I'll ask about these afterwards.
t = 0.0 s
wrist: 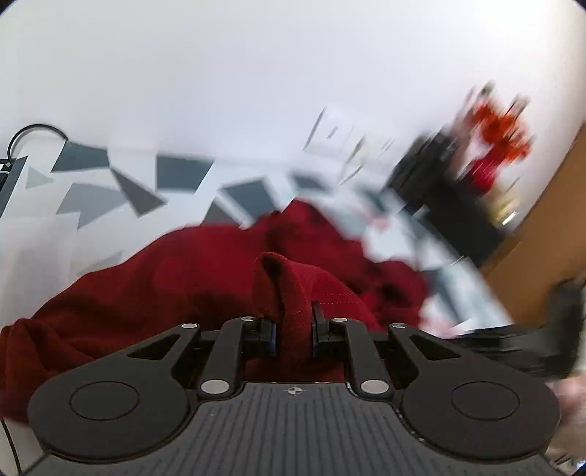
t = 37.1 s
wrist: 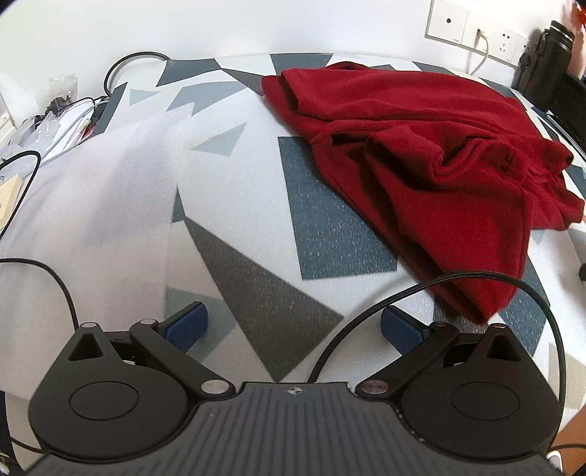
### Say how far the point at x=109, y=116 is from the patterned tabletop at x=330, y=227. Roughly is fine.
Approx. 348 mm

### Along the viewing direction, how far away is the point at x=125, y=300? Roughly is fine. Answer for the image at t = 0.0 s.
Approx. 202 mm

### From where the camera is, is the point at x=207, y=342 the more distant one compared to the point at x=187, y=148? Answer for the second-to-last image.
No

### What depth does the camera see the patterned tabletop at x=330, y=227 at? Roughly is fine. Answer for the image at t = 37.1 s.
Approx. 181 mm

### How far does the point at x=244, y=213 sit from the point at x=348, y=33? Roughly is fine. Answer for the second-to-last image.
Approx. 369 mm

